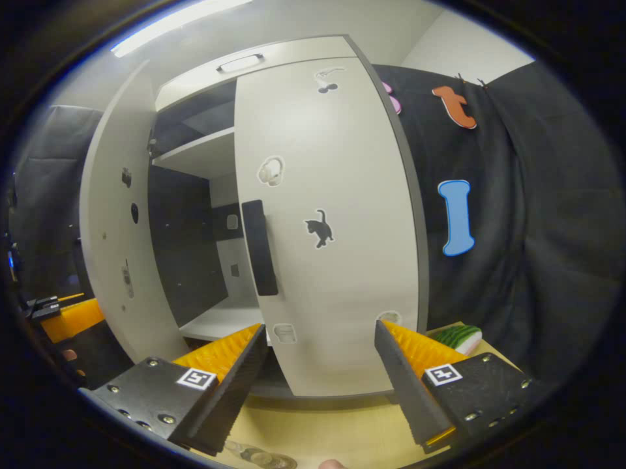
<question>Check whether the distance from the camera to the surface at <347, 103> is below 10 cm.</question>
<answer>no</answer>
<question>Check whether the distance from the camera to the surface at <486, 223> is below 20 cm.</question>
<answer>no</answer>
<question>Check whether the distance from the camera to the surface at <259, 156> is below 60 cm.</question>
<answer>yes</answer>
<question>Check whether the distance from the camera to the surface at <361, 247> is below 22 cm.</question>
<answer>no</answer>
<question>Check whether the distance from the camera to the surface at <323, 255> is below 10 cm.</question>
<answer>no</answer>
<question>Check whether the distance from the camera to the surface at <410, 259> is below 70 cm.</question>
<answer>yes</answer>
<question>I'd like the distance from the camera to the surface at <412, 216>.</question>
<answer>roughly 27.2 cm</answer>
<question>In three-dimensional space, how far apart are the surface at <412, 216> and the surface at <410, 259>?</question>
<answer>roughly 7.1 cm</answer>
